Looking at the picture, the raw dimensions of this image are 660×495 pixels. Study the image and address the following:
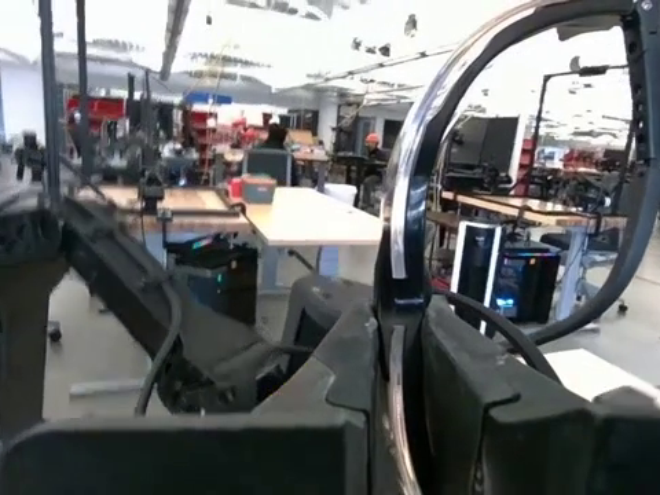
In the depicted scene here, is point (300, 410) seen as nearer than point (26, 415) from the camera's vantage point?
Yes

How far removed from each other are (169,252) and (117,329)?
69.5 centimetres

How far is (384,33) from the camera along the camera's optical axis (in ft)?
15.648

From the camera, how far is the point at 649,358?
278.1cm

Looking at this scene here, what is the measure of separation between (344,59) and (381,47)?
0.425 m

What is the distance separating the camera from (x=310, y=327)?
249mm

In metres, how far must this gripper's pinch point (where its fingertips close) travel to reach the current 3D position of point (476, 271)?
1.815

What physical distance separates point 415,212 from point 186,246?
2.565m

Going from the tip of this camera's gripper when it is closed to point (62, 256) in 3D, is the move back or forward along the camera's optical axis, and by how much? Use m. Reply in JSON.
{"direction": "forward", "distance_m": 0.277}

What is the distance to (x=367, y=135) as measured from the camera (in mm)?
4912

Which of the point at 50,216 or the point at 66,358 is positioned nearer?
the point at 50,216

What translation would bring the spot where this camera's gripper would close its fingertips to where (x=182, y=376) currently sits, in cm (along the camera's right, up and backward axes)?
(-11.1, -6.5, -18.4)

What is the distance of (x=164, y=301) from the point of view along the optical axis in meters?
0.327

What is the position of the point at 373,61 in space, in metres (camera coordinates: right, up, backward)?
(0.481, 2.052, -4.866)

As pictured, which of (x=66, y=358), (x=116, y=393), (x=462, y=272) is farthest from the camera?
(x=66, y=358)

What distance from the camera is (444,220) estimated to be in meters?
3.331

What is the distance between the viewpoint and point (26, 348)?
435 millimetres

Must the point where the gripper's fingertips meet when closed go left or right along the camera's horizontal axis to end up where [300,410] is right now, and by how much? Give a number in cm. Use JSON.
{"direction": "left", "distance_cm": 1.9}

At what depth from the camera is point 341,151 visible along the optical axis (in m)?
4.969

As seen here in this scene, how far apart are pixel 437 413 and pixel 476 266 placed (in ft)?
6.005

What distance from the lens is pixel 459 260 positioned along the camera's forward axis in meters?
1.831

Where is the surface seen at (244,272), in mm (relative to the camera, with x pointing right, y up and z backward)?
(-513, -152, -2707)

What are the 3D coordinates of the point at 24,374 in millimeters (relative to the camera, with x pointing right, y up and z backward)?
(-298, -124, -444)

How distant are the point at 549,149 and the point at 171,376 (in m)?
4.144

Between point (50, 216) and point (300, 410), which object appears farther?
point (50, 216)

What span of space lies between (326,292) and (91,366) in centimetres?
242.7

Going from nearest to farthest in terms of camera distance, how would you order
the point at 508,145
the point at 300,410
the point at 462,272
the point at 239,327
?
the point at 300,410
the point at 239,327
the point at 462,272
the point at 508,145
